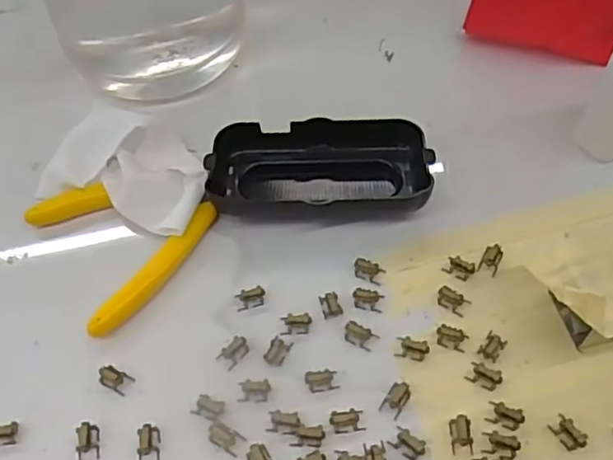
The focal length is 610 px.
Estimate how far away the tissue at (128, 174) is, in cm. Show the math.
Endpoints: (58, 146), (205, 191)
Actual span ≈ 8.3 cm
Span in the image = sqrt((205 - 58)^2 + (191 - 146)^2) = 154 px
Distance from the camera = focal length * actual span / span in the image = 610 * 8.3 / 154 = 32.9 cm
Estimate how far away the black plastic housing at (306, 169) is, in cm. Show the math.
Endpoints: (206, 154), (434, 163)
Actual span ≈ 11.9 cm
Span in the image = sqrt((434 - 206)^2 + (163 - 154)^2) = 228 px
Distance from the camera = focal length * actual span / span in the image = 610 * 11.9 / 228 = 31.8 cm
